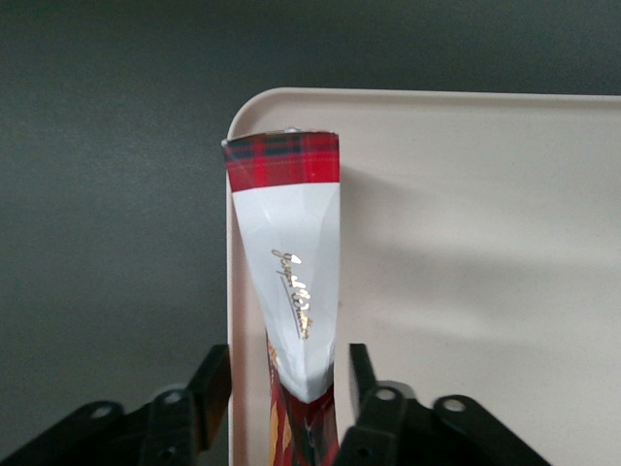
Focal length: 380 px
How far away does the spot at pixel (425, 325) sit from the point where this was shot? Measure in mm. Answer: 241 millimeters.
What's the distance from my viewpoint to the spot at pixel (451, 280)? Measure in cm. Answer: 23.9 centimeters.
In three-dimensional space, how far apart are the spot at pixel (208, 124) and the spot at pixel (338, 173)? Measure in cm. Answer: 12.8 centimeters.
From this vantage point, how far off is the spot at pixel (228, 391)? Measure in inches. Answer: 6.0 inches.
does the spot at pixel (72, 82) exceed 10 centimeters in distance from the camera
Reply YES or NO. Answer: YES.
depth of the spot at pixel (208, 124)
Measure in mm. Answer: 231 millimeters.
